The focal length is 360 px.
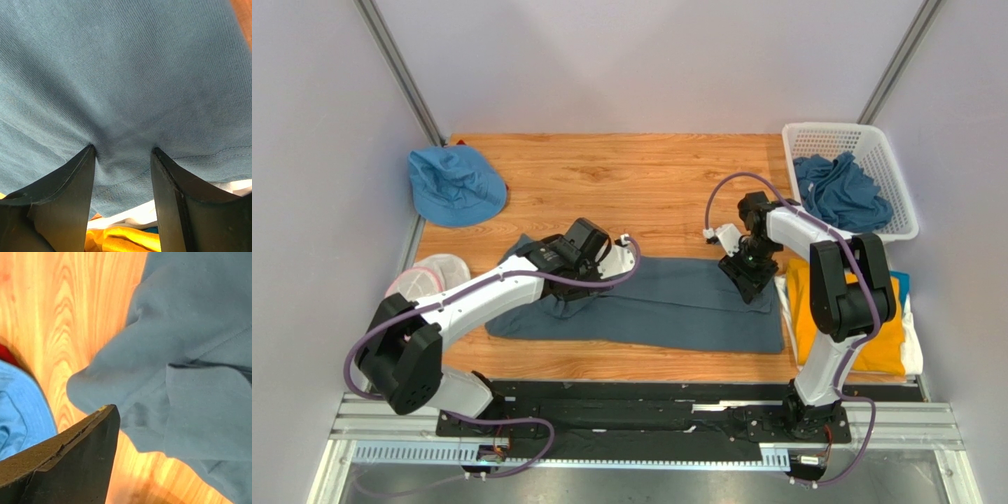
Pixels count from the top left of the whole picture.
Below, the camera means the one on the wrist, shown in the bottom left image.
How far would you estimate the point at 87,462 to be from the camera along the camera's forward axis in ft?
0.373

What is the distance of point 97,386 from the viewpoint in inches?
11.09

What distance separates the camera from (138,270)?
0.833 ft

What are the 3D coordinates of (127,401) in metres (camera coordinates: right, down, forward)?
(0.002, 0.018, 0.270)

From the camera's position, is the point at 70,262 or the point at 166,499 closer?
the point at 70,262

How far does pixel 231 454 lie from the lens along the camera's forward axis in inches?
9.33

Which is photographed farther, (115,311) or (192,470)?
(192,470)

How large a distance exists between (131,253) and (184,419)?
0.122 m

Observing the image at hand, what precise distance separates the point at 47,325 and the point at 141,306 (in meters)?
0.149

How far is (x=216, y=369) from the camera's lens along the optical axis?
0.211m

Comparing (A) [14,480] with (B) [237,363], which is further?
(B) [237,363]

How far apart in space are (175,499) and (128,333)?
205 mm

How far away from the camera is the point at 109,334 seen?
0.309 m

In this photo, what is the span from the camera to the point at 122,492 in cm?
44.1

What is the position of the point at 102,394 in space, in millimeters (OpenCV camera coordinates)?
(-17, 13, 280)

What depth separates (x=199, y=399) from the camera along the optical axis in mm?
231

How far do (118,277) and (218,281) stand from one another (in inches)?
3.51

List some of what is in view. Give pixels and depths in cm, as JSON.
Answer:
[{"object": "rumpled sleeve", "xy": [218, 417], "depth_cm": 23.1}]
